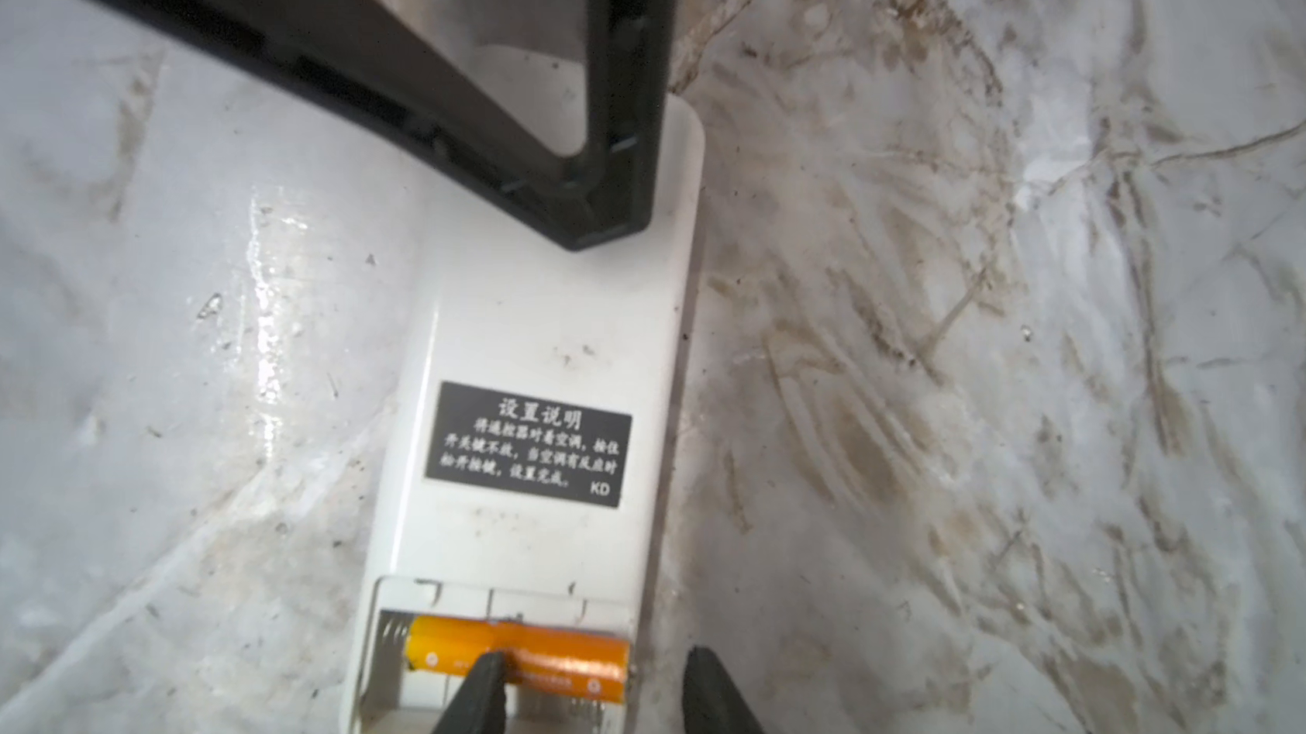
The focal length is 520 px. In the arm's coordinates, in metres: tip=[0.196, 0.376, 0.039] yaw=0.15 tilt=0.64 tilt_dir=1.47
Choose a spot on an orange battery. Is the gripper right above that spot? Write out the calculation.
Orange battery: at (575, 664)
Spot straight below the gripper: (590, 678)
Offset right in the picture ≈ -0.003 m
Offset up in the picture ≈ 0.002 m
Picture right, in the arm's axes = (cos(yaw), sin(yaw)) = (cos(0.15), sin(0.15)) = (0.989, 0.149)
Picture up, in the arm's axes = (-sin(yaw), cos(yaw)) = (-0.149, 0.989)
Move = offset right × picture right + offset up × picture up = -0.003 × (0.989, 0.149) + 0.002 × (-0.149, 0.989) = (-0.003, 0.002) m
Goal = tip + move = (0.196, 0.376) + (-0.003, 0.002) = (0.193, 0.378) m
Distance to move = √((-0.003)² + 0.002²) = 0.004 m
Lined up (within 0.02 m)? 0.004 < 0.02, so yes
